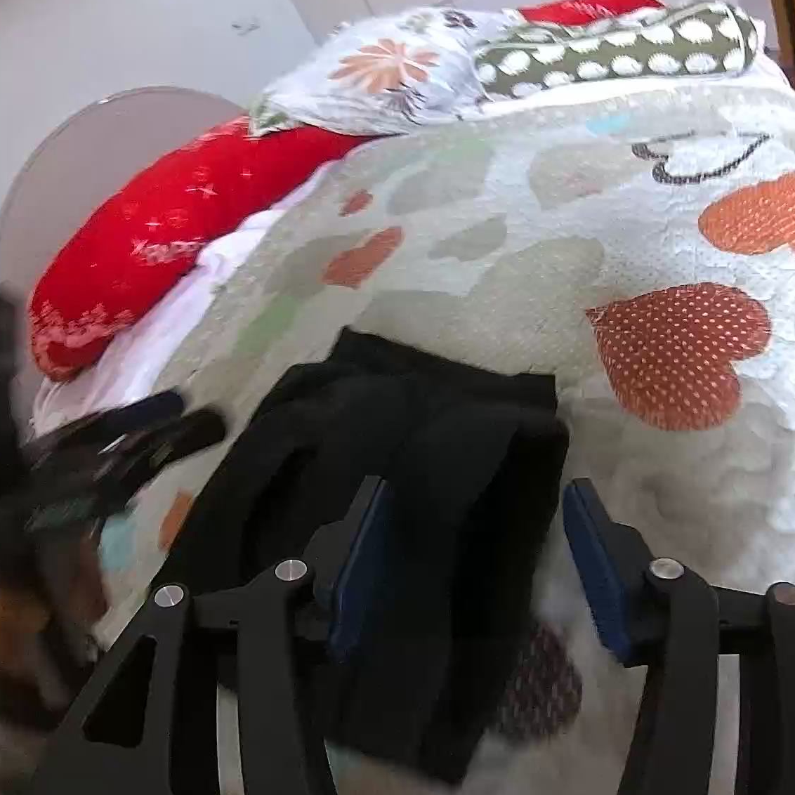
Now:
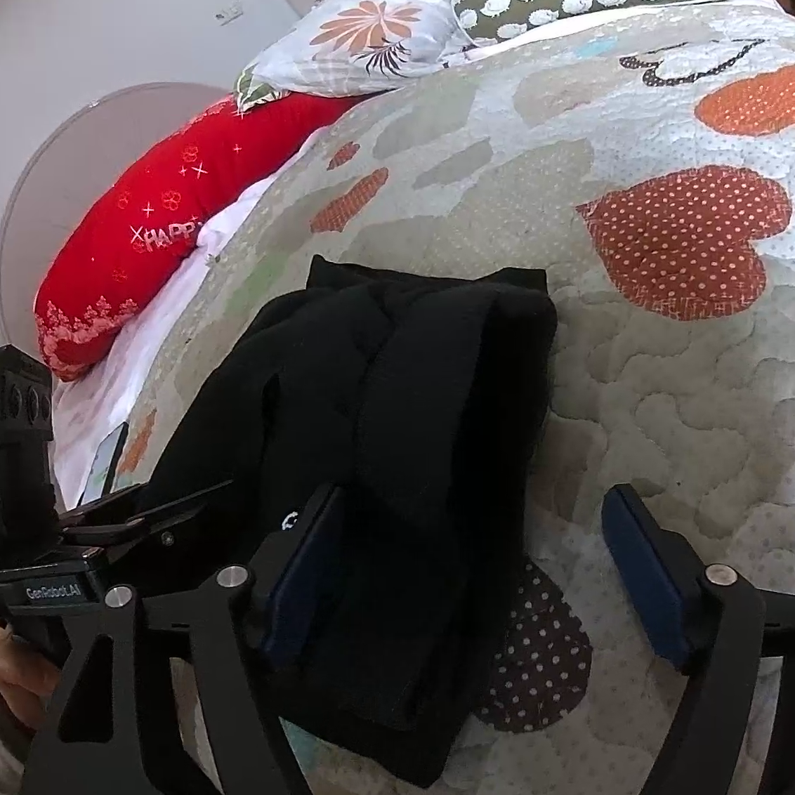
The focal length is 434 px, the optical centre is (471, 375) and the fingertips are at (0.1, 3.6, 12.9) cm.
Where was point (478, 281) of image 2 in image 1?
[499, 387]
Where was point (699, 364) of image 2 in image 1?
[678, 469]
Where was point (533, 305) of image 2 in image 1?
[551, 426]
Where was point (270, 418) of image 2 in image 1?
[292, 483]
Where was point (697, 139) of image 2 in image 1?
[698, 253]
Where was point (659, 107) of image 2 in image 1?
[666, 211]
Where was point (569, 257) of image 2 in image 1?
[577, 360]
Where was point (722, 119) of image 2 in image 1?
[722, 235]
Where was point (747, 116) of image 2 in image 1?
[745, 232]
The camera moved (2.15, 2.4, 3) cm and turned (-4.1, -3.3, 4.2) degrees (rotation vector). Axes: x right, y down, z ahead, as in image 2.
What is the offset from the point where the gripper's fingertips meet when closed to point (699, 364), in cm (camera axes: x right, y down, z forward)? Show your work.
In image 1: (678, 469)
Lens distortion: too large to triangulate
Estimated depth ~ 12.6 cm
Right of the camera ~ 7.3 cm
Down from the camera ~ -0.4 cm
Offset = (right, down, depth) - fingertips = (7.3, -0.4, 12.6) - (0.1, 3.6, 12.9) = (7.2, -4.0, -0.3) cm
Between the fingers? no
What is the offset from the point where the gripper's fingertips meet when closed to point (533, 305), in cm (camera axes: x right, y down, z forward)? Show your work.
In image 1: (551, 426)
Lens distortion: small
Without the rotation = (551, 426) rotated by (4.1, 3.3, -4.2) degrees = (579, 388)
Disparity in y = 388 - 305 = 83 px
Pixels from centre = 388 - 375 = 13 px
Depth = (focal length * move down - pixels from centre * move ahead) / disparity = (434 * 2.4 - 13 * 3) / 83 = (1041.6 - 39) / 83 = 1002.6 / 83 = 12.1 cm
Right of the camera = (x - centre x) * depth / focal length = (533 - 471) * 12.1 / 434 = 1.7 cm
Down from the camera = (y - centre y) * depth / focal length = (305 - 375) * 12.1 / 434 = -2.0 cm
Offset = (right, down, depth) - fingertips = (1.7, -2.0, 12.1) - (0.1, 3.6, 12.9) = (1.6, -5.6, -0.8) cm
Between the fingers? no
